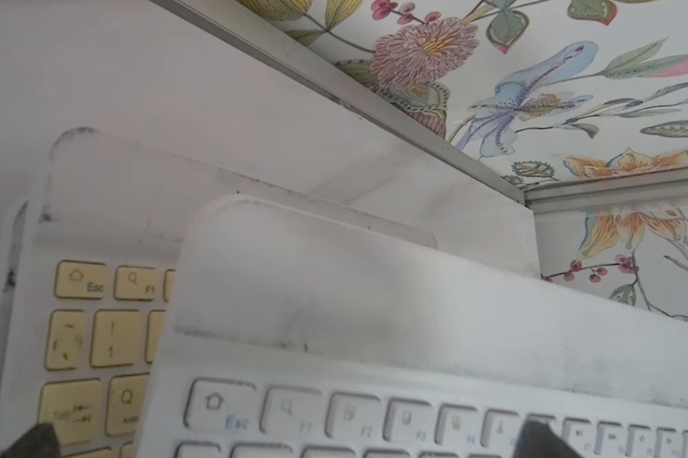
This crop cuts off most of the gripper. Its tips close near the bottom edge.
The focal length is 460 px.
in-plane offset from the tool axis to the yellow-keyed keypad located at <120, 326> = 44 millimeters left / 4 millimeters up
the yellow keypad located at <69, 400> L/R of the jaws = left
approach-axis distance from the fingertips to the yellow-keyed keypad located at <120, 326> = 30 millimeters
